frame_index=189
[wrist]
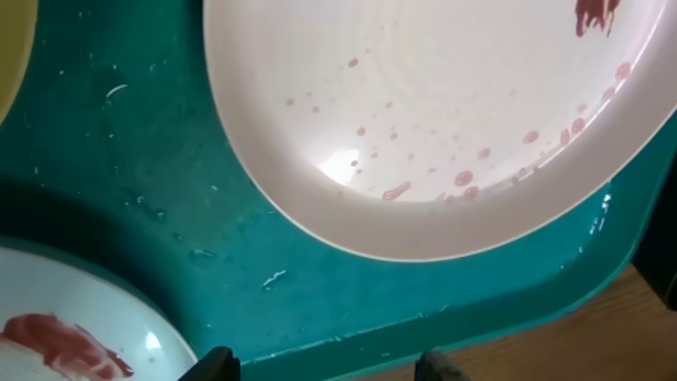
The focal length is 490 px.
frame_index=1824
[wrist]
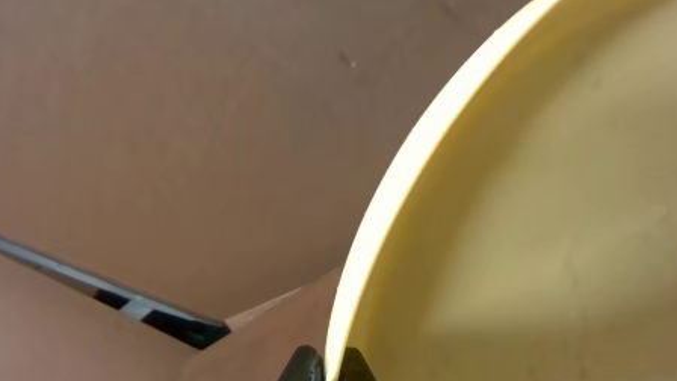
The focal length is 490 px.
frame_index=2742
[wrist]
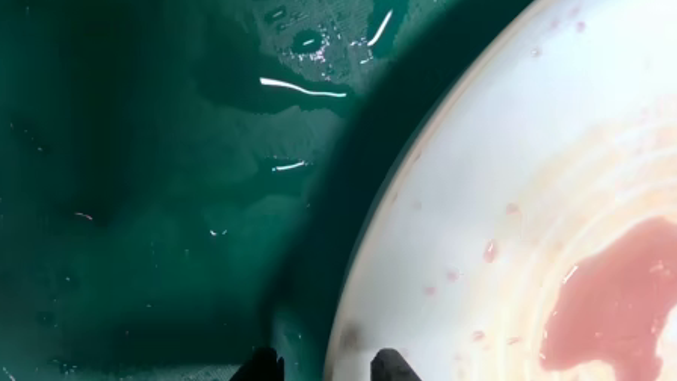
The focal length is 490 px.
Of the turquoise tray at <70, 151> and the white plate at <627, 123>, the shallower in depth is the turquoise tray.
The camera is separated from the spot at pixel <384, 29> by 9cm.
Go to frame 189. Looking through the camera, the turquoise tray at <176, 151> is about 17cm away.
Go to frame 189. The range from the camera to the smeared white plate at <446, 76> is 18cm.
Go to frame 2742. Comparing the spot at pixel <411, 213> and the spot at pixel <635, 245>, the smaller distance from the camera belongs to the spot at pixel <411, 213>.
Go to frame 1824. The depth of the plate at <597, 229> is 13cm.
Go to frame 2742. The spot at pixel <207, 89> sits 8cm from the camera.
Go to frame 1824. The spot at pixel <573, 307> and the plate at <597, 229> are 2cm apart.
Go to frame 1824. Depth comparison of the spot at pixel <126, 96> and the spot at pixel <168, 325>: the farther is the spot at pixel <168, 325>.
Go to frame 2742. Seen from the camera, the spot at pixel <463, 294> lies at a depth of 11cm.
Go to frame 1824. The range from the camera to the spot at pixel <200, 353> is 99cm.
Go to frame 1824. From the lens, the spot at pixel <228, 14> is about 47cm away.
